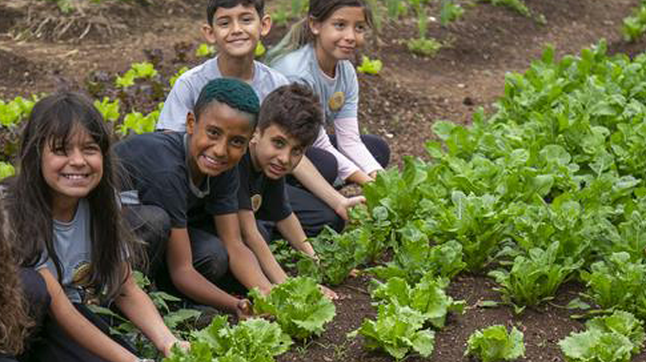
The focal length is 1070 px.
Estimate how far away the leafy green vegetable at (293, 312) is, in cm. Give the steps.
Endpoints: (252, 308), (336, 308)
True size ≈ 37.9 cm
Size in pixels = 336 - 252 = 84 px
Distance from the camera = focal length * true size / size in pixels = 1070 * 37.9 / 84 = 482.8 cm
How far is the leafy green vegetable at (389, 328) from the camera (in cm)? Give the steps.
Endpoints: (362, 321), (434, 349)
True size ≈ 33.4 cm
Size in pixels = sqrt((434 - 362)^2 + (349 - 321)^2) = 77 px
Distance from the camera = focal length * true size / size in pixels = 1070 * 33.4 / 77 = 464.1 cm
